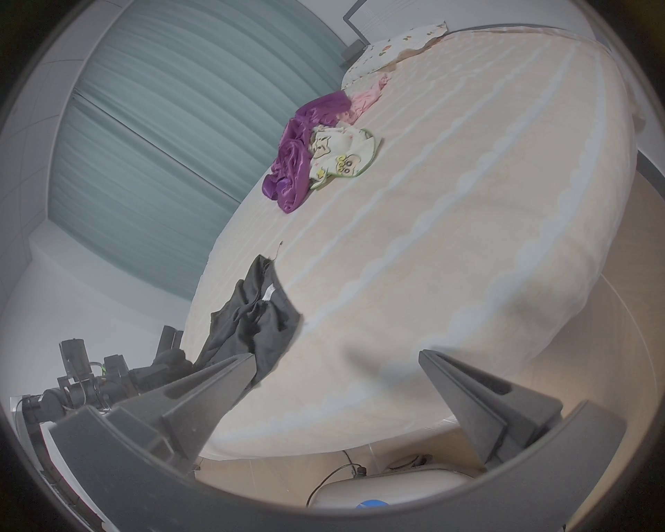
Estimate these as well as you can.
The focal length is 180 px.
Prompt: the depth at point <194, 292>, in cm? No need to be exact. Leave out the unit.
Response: 200

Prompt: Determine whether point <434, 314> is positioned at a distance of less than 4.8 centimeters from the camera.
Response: no

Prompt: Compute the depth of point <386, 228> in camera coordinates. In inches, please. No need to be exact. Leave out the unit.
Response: 6

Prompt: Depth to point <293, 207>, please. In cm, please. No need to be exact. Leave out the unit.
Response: 34

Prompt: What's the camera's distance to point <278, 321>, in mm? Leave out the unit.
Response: 200

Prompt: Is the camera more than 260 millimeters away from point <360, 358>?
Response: no

